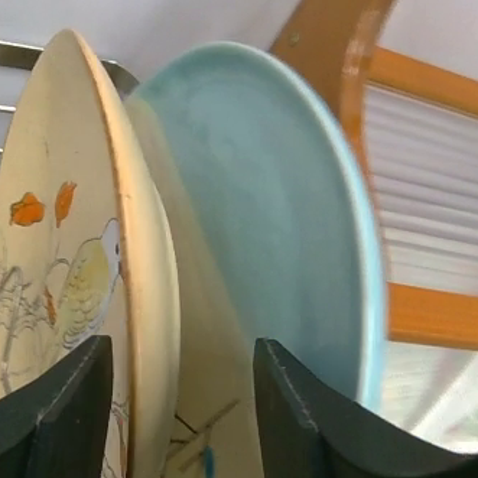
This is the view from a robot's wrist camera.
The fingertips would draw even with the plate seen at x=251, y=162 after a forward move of 0.057 m.
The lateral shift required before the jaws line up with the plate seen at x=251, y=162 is 0.021 m right.
